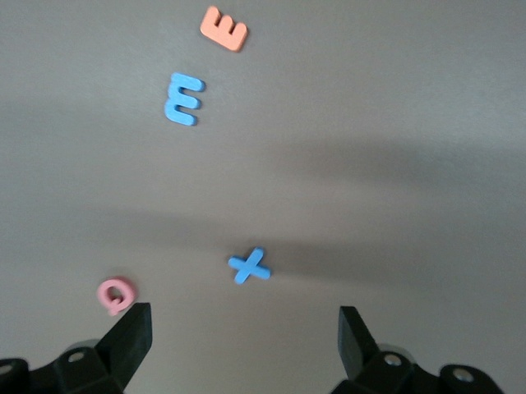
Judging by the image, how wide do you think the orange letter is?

2.0 cm

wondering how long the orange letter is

3.4 cm

